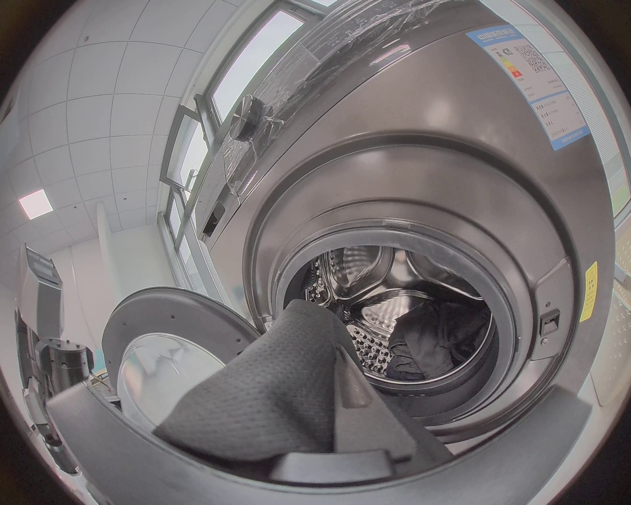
Seen from the camera, the spot at pixel [261, 142] lies at a depth of 0.5 feet.
The Euclidean distance from the spot at pixel [175, 166] to the spot at pixel [261, 142] measures 9.1 feet.
Of the spot at pixel [175, 166] and the spot at pixel [327, 235], the one in front from the camera's view is the spot at pixel [327, 235].
Seen from the camera, the spot at pixel [250, 267] lies at a depth of 0.9 feet.
Measured from the camera, the spot at pixel [159, 220] is 8.4 feet away.
The vector from the spot at pixel [327, 235] to the spot at pixel [192, 240] has a length of 8.8 feet.
Depth-wise, of the spot at pixel [186, 143] and the spot at pixel [192, 240], the nearer is the spot at pixel [186, 143].
A string stretched from the spot at pixel [250, 267] to the spot at pixel [159, 220] would measure 12.5 feet.
